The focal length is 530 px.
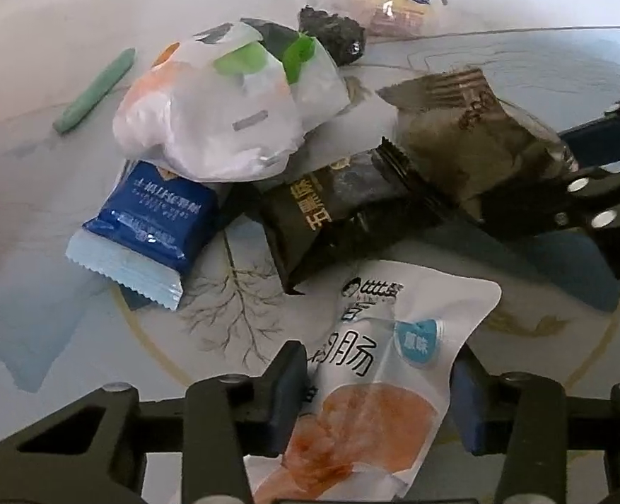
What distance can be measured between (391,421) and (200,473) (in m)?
0.072

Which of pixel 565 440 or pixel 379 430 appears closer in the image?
pixel 565 440

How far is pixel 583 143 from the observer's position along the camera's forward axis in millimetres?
188

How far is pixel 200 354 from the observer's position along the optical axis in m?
0.183

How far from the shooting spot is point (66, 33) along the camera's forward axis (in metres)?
0.377

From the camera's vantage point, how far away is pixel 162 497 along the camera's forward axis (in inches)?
5.71

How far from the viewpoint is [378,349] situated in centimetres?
14.4

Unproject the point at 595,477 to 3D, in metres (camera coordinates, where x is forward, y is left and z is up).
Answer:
(0.143, -0.090, -0.075)

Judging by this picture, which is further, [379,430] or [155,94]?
[155,94]

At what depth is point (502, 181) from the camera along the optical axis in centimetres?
16.8

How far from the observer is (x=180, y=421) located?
3.77 inches

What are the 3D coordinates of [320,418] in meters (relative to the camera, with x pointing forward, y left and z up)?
(0.136, -0.002, -0.044)

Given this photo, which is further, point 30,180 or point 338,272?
point 30,180

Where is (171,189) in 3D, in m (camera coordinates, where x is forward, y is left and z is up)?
(0.213, 0.058, 0.025)

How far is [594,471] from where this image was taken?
0.473 ft

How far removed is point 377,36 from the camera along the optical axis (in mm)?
353

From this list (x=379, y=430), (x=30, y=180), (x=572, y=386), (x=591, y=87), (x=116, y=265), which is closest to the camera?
(x=379, y=430)

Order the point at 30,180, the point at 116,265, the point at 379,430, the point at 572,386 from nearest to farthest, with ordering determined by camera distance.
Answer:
1. the point at 379,430
2. the point at 572,386
3. the point at 116,265
4. the point at 30,180

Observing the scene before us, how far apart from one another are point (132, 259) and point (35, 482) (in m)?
0.137

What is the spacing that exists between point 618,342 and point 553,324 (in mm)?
28

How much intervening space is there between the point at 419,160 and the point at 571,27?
0.327 m

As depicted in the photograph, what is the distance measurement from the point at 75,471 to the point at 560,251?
20.8 cm

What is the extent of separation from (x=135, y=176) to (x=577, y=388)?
7.52 inches
